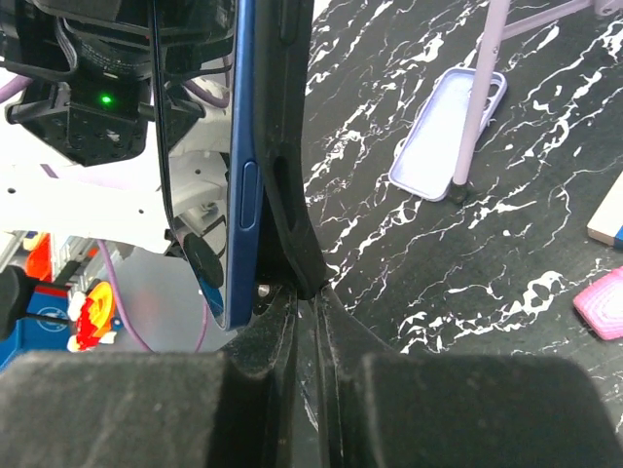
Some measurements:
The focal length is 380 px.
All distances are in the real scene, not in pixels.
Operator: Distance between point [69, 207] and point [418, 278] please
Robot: roughly 37.7 centimeters
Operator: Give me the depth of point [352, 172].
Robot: roughly 49.8 centimeters
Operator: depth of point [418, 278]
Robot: roughly 40.9 centimeters
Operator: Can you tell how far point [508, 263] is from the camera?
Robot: roughly 35.8 centimeters
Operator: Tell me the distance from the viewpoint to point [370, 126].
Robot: roughly 49.9 centimeters
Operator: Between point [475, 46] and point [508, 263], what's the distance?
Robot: roughly 25.7 centimeters
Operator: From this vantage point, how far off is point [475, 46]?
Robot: roughly 43.6 centimeters
